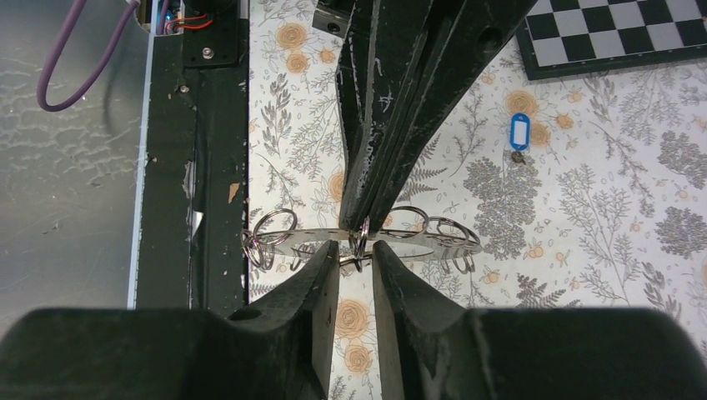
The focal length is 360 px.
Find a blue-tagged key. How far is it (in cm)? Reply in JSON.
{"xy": [518, 121], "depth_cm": 43.3}
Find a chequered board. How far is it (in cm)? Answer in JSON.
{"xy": [583, 37], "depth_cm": 43.8}
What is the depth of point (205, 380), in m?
0.034
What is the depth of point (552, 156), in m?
0.426
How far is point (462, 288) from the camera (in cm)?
39.4
